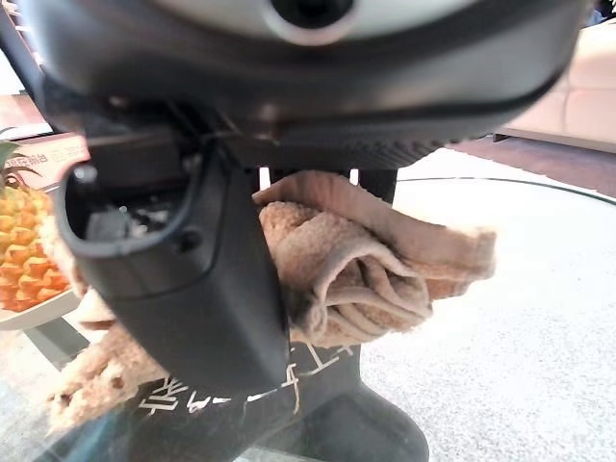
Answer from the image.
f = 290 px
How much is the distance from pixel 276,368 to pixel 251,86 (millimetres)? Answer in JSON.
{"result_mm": 71}
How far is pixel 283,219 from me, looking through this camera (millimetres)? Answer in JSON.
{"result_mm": 96}
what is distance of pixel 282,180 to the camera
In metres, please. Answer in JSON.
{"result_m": 0.095}
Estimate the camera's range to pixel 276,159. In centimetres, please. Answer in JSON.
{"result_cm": 6.8}
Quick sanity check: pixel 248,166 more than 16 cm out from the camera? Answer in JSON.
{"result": false}
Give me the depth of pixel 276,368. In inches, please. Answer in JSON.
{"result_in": 3.2}
